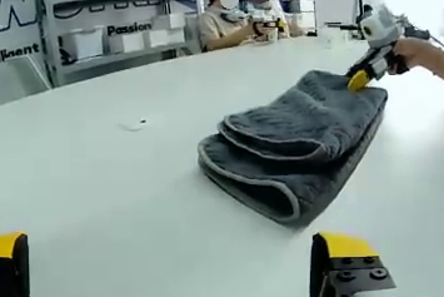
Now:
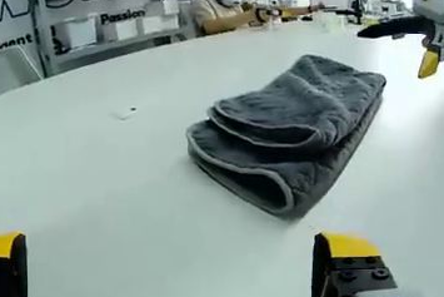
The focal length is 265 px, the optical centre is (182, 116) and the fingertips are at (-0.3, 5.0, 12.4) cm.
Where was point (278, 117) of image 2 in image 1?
[284, 132]
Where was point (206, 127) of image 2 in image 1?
[217, 140]
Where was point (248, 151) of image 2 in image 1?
[255, 163]
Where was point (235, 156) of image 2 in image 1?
[243, 167]
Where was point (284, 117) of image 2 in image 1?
[290, 132]
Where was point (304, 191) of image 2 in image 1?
[309, 201]
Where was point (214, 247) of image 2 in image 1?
[224, 253]
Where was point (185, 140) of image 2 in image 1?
[196, 153]
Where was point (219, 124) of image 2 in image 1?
[229, 138]
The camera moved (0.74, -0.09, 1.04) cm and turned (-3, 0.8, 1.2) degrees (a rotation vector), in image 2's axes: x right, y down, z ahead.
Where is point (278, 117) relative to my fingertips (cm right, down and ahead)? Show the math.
Same point in image 1: (284, 132)
Lens distortion: small
With the camera's turn undone = (284, 132) rotated by (3, -0.8, -1.2) degrees = (280, 116)
Disparity in x = 280 - 278 = 2 px, too small to triangulate
Depth by eye: about 28.6 cm
Right of the camera: about 10.8 cm
Down from the camera: about 0.1 cm
From the fingertips = (right, down, depth) - fingertips = (10.8, 0.1, 28.6) - (-0.3, 5.0, 12.4) = (11.1, -4.9, 16.2) cm
Between the fingers? no
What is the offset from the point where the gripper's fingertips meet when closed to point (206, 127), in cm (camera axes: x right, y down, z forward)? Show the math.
Same point in image 1: (217, 140)
Lens distortion: small
With the camera's turn undone = (217, 140) rotated by (3, -0.8, -1.2) degrees = (213, 125)
Disparity in x = 213 - 206 = 7 px, too small to triangulate
Depth by eye: about 30.1 cm
Right of the camera = (x - centre x) * depth / focal length = (206 - 182) * 30.1 / 265 = 2.7 cm
Down from the camera = (y - centre y) * depth / focal length = (127 - 116) * 30.1 / 265 = 1.2 cm
From the fingertips = (right, down, depth) - fingertips = (2.7, 1.2, 30.1) - (-0.3, 5.0, 12.4) = (3.0, -3.8, 17.7) cm
Between the fingers? no
